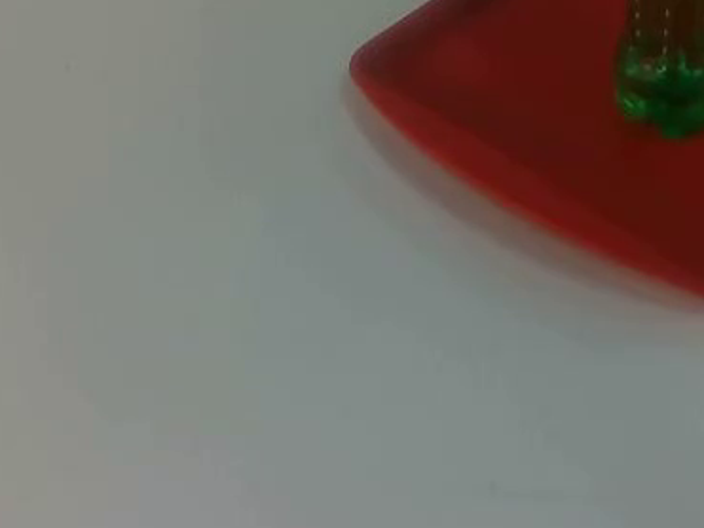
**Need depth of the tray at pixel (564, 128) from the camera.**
around 0.589 metres

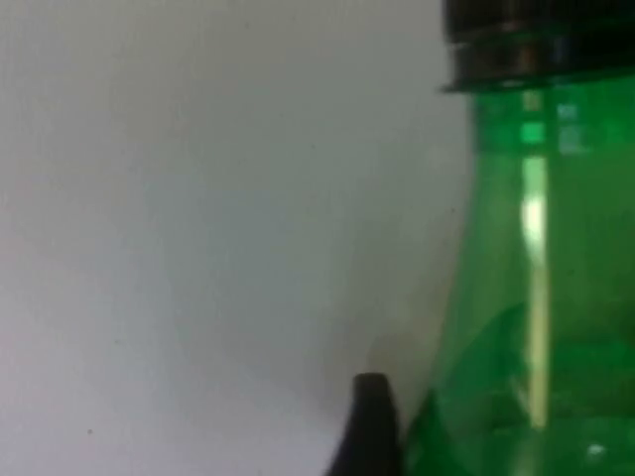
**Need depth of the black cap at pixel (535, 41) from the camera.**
around 0.104 metres

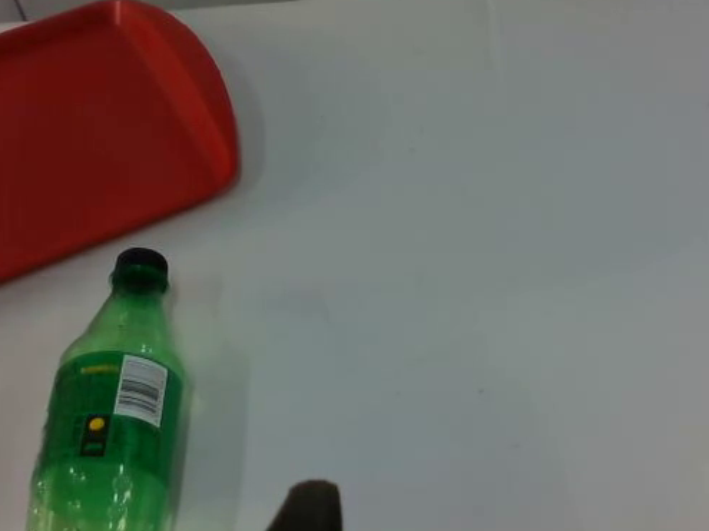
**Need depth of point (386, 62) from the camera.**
around 0.660 metres

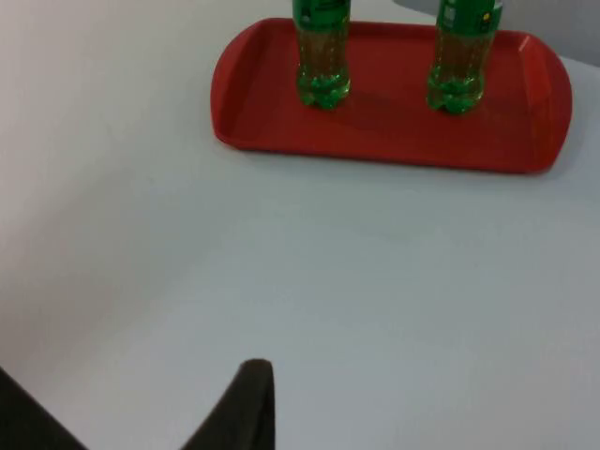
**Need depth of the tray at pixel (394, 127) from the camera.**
around 0.617 metres

